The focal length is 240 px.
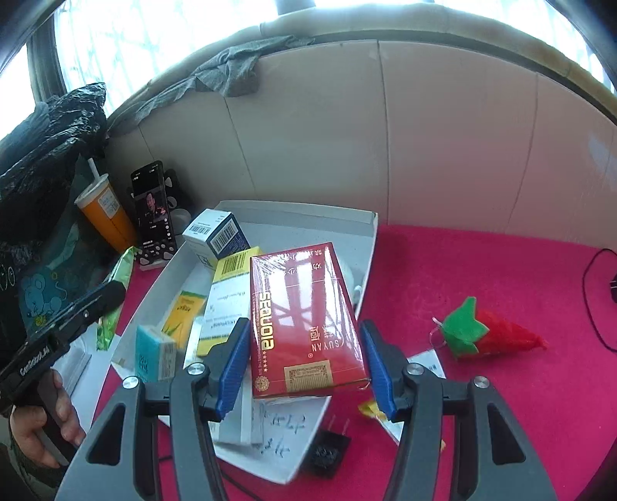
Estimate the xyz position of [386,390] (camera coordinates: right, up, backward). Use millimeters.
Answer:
(29, -46, -73)

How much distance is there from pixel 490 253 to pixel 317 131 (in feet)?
0.920

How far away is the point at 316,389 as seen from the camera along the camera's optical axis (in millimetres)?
89

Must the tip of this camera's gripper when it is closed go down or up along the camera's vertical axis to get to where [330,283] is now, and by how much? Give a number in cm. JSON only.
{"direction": "up", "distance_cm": 2.5}

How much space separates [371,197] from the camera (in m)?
0.308

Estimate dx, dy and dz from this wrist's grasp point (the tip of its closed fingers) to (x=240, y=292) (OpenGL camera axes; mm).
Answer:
(-61, 8, -83)

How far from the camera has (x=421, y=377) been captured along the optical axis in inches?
2.78

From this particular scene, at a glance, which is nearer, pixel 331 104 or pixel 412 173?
pixel 331 104

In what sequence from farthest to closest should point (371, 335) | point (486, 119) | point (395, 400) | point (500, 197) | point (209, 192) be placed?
1. point (209, 192)
2. point (500, 197)
3. point (486, 119)
4. point (371, 335)
5. point (395, 400)

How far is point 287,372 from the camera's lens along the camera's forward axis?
94 mm

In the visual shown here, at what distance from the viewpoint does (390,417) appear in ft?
0.207

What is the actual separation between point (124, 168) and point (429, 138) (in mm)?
553

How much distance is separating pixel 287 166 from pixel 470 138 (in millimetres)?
243

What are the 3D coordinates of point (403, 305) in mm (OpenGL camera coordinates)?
(106, -48, -240)

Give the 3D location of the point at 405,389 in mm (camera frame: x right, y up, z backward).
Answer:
(36, -45, -70)

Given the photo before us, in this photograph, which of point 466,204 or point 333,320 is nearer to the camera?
point 333,320

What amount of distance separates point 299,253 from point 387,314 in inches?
5.86

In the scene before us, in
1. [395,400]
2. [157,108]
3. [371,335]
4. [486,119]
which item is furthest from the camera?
[157,108]

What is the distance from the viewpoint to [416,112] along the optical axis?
0.671 feet

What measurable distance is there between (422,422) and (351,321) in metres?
0.062

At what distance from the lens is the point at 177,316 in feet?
0.796

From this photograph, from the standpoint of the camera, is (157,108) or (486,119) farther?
(157,108)

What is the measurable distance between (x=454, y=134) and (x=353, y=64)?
0.452 feet

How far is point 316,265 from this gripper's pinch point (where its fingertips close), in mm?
35

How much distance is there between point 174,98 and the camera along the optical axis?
9.57 inches

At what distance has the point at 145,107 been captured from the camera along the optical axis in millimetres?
257

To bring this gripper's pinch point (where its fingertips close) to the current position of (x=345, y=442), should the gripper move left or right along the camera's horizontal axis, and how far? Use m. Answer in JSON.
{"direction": "right", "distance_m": 0.031}
